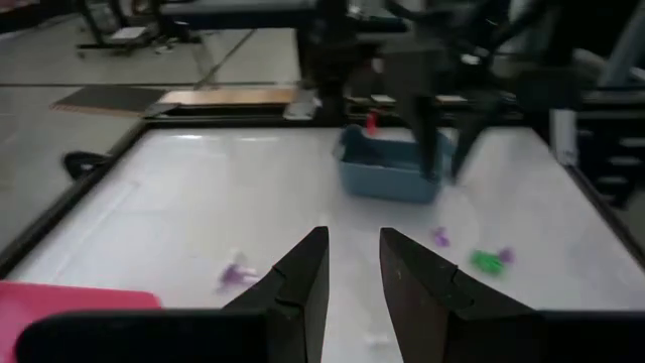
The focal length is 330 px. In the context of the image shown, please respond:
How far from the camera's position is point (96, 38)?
3666 millimetres

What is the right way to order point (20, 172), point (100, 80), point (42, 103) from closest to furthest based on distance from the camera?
point (20, 172) → point (42, 103) → point (100, 80)

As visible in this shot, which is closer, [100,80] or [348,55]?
[348,55]

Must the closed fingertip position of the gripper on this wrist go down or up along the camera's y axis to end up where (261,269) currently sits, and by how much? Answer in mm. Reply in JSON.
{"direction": "down", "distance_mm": 78}

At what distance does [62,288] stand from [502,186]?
0.521m

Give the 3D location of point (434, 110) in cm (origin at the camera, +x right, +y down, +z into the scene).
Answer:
(10.2, -6.9, 30.4)

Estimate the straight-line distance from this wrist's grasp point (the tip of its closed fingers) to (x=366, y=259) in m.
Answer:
0.276

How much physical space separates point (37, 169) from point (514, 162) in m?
2.611

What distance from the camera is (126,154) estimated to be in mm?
573

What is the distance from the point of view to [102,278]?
14.77 inches

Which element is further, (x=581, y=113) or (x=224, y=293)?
(x=581, y=113)

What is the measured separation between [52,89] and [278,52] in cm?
214.9

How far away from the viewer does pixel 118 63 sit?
3442 millimetres

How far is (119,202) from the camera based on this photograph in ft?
1.565

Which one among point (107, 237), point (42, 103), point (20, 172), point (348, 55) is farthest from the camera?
point (42, 103)

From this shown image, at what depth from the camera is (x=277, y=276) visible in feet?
0.231

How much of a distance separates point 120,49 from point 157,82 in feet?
4.044

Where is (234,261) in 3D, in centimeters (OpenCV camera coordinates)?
(-10.7, 9.1, 38.5)

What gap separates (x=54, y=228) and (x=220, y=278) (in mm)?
270

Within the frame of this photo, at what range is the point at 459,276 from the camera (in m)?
0.071

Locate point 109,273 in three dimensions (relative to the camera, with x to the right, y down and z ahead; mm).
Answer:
(-255, 105, 381)

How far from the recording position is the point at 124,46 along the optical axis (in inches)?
143.98

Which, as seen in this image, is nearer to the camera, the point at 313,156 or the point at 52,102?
the point at 313,156

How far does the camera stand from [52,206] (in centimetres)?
46.0

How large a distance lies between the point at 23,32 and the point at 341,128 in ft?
20.365

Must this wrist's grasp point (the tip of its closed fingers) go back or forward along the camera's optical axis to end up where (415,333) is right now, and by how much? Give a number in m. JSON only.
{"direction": "back", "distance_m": 0.034}

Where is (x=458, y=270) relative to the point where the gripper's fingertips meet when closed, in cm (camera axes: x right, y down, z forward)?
(2.0, 0.1, -3.5)
